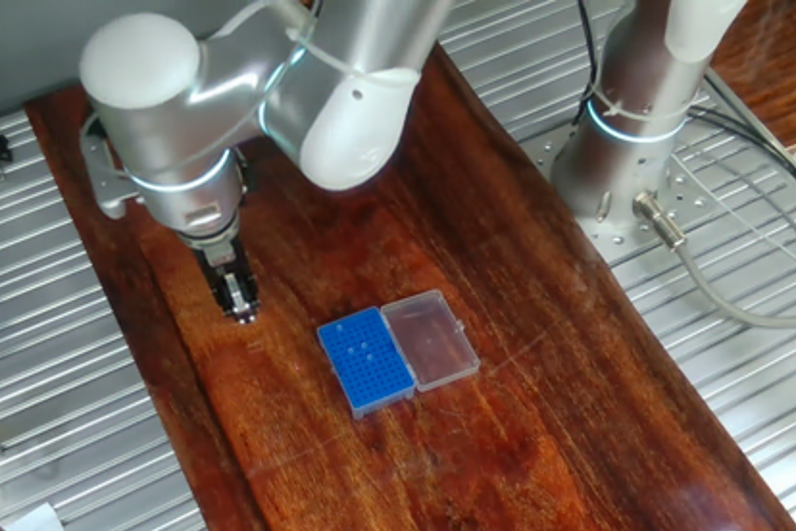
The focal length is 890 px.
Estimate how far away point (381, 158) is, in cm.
76.0
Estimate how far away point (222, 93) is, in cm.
72.4
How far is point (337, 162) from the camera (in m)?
0.72
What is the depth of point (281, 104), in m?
0.73
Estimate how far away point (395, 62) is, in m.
0.69
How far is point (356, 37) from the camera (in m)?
0.67
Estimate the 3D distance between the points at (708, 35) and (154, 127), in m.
0.59
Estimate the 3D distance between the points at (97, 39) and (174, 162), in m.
0.12
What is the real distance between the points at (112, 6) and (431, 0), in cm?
24.6
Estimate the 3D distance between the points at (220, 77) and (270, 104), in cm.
4.5
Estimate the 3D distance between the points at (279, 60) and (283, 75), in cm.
1.2
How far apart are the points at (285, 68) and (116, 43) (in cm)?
13.2
